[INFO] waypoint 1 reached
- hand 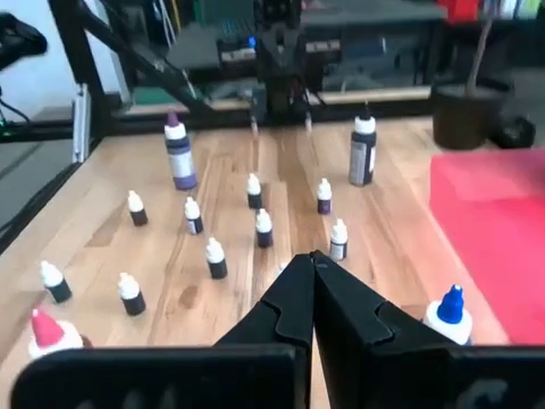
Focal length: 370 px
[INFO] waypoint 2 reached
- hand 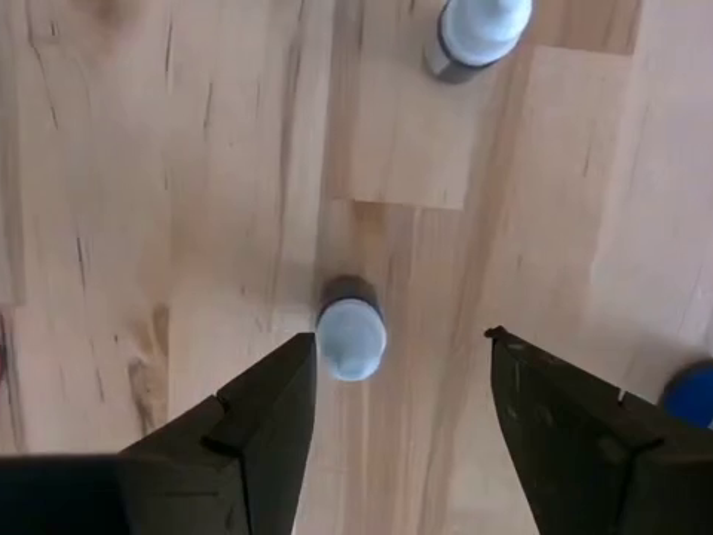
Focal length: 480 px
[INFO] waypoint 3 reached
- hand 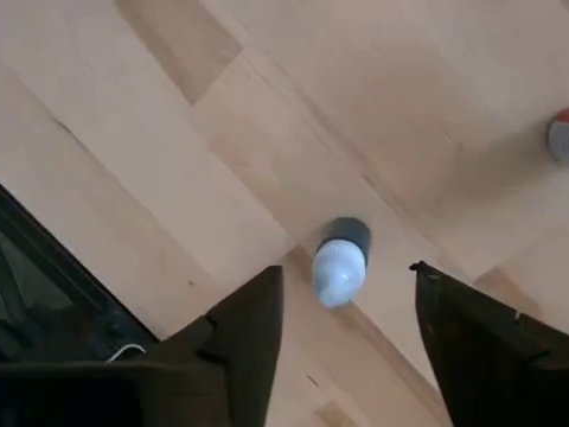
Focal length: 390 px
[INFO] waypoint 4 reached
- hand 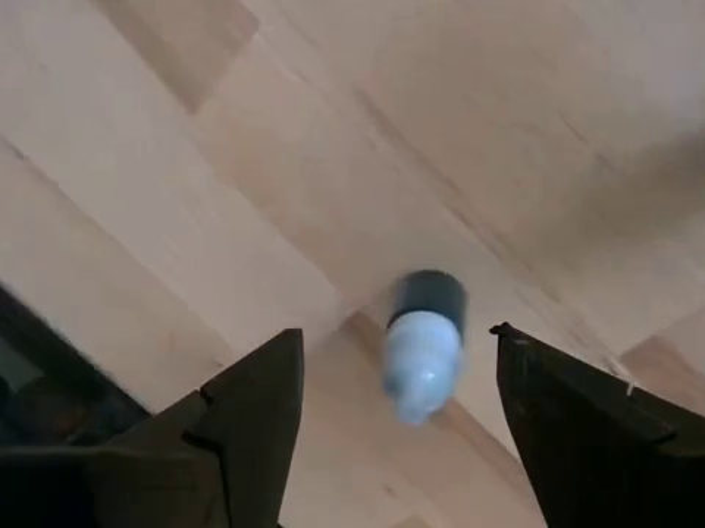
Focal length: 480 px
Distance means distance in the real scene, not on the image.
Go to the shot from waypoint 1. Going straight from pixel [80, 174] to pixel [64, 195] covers 0.064 m.
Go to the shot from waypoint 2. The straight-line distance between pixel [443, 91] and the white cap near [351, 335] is 0.076 m.
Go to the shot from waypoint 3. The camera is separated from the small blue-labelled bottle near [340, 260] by 0.124 m.
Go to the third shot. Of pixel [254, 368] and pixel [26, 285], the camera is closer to pixel [254, 368].
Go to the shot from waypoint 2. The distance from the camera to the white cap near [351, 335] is 0.118 m.
